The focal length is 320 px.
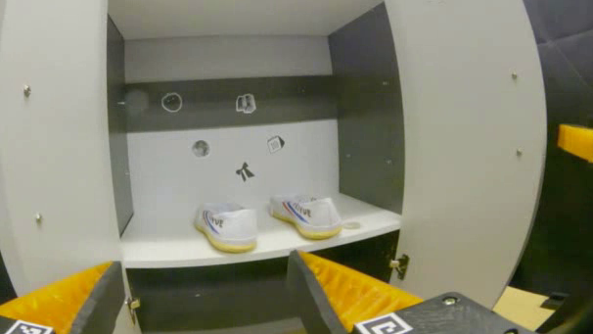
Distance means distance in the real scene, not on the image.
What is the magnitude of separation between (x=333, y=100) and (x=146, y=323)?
75.1cm

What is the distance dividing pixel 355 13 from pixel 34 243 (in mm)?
696

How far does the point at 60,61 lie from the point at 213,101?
50.1 cm

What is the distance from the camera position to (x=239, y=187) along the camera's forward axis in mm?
767

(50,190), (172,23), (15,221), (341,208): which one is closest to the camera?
(15,221)

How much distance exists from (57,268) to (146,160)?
20.70 inches

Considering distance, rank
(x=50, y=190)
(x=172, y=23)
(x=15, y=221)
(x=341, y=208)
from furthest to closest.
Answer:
(x=341, y=208) → (x=172, y=23) → (x=50, y=190) → (x=15, y=221)

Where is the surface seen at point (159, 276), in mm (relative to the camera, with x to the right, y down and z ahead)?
(-293, 308, 647)

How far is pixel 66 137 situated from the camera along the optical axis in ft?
0.760

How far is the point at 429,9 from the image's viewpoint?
0.415 m

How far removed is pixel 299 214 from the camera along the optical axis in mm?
550

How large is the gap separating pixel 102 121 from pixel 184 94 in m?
0.339

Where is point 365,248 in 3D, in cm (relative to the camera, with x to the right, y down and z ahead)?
(17.0, 21.8, 70.7)

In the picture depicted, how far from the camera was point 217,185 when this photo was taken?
747 mm

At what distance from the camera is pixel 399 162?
0.594 metres

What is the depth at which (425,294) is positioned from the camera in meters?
0.510

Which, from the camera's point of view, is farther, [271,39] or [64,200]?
[271,39]

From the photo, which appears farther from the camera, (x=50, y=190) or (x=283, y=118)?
(x=283, y=118)

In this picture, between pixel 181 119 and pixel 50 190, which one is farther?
pixel 181 119

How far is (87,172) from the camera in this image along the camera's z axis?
293mm

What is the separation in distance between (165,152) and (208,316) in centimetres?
45.2

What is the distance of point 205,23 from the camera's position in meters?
0.578

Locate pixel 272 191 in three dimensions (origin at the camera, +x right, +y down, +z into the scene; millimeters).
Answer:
(-59, 71, 798)
